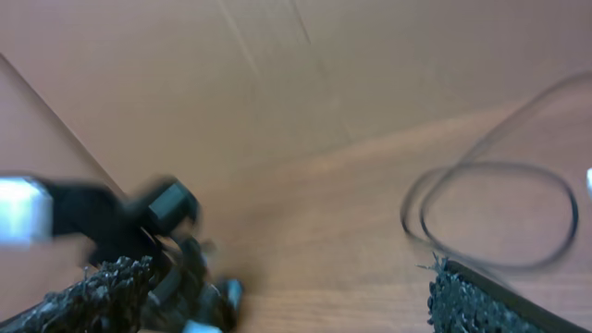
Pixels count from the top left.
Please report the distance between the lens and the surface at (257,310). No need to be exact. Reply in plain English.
Looks like 17 in.
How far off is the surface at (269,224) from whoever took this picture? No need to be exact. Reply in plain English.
It's about 23 in away.
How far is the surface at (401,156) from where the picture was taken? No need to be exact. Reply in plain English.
Roughly 22 in from the viewpoint.
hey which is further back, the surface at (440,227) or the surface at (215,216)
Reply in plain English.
I think the surface at (215,216).
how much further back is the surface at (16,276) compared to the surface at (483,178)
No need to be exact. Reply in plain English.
13 in more distance.
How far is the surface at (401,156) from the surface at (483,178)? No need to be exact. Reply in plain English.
Around 6 in, point to point.
